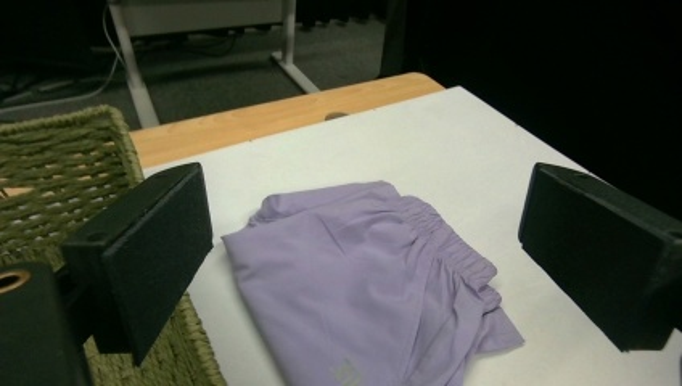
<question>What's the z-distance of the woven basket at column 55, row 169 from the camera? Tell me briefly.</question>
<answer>The camera is 25.7 centimetres from the woven basket at column 55, row 169.</answer>
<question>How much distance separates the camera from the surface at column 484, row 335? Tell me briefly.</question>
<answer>28.7 centimetres from the camera.</answer>
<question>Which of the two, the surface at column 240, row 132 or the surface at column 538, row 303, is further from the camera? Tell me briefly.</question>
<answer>The surface at column 240, row 132 is farther.</answer>
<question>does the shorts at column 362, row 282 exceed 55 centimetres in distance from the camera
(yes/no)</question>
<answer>no</answer>
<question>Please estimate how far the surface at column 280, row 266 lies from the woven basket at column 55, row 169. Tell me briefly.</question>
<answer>18.4 centimetres</answer>
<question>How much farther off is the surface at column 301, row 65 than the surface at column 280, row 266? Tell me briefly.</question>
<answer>Estimated 161.3 centimetres.</answer>
